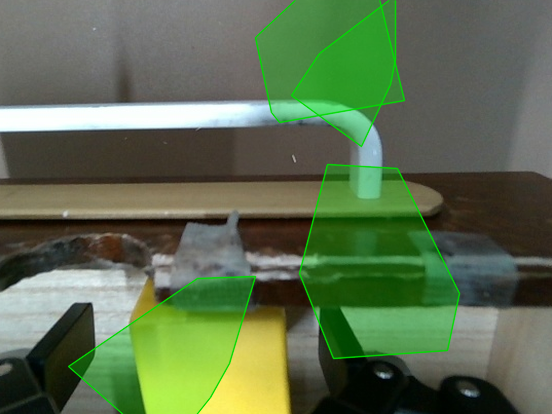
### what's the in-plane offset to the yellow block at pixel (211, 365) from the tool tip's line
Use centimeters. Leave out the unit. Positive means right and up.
0.2, -0.2

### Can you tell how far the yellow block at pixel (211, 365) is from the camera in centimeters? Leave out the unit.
13.2

